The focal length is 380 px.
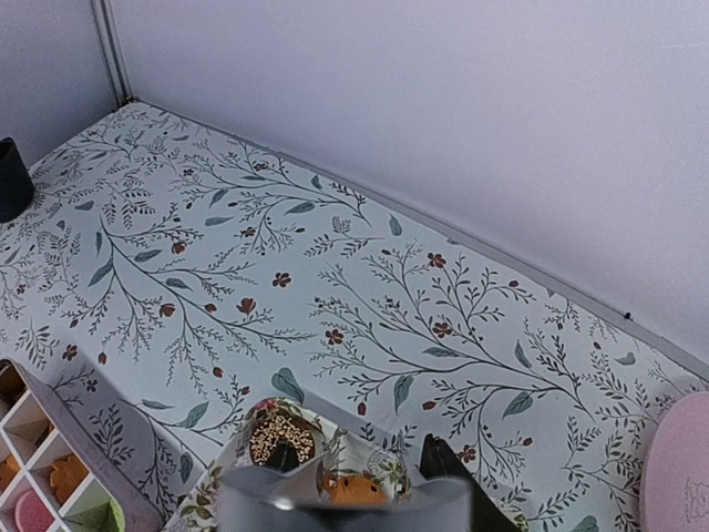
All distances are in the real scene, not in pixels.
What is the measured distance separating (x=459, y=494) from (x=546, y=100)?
11.79 inches

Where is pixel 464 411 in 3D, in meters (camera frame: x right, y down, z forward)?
(0.082, 0.111, 0.262)

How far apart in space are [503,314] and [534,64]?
21.5 cm

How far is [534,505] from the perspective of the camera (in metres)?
0.21

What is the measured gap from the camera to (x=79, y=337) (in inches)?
10.92

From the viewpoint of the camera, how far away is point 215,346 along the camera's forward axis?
0.940 ft

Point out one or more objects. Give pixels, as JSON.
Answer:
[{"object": "dark brown cookie", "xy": [277, 437]}]

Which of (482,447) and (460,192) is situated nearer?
(482,447)

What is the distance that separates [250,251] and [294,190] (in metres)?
0.10

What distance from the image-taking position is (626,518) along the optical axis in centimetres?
19.7

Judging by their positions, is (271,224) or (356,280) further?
(271,224)

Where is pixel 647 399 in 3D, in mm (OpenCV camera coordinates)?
(271, 126, 262)

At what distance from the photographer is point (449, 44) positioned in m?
0.28

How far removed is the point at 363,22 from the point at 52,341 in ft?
1.37

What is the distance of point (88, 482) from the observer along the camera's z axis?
0.536 feet

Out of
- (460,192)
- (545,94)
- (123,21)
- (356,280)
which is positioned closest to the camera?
(545,94)

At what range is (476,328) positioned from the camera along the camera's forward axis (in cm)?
31.0

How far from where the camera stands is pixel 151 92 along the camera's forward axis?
557 mm
